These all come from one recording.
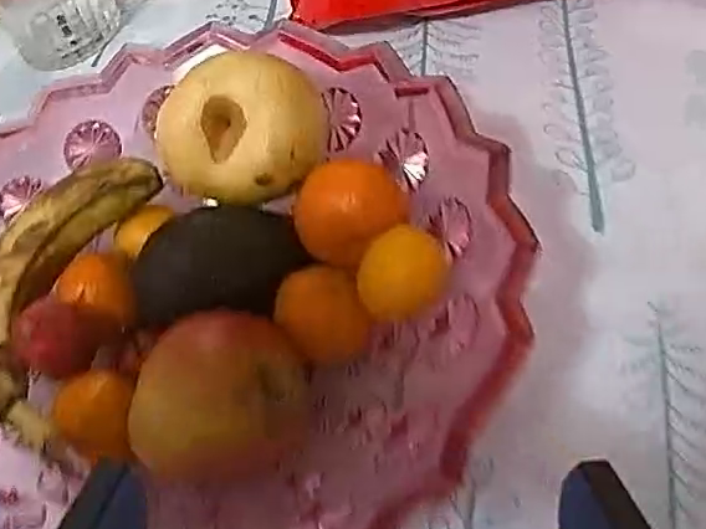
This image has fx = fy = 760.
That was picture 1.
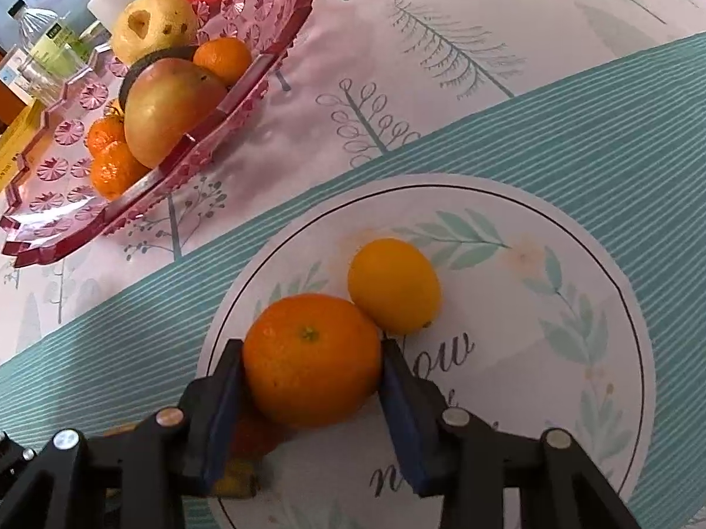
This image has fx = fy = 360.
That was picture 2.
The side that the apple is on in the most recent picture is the left.
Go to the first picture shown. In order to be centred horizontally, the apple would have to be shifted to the right.
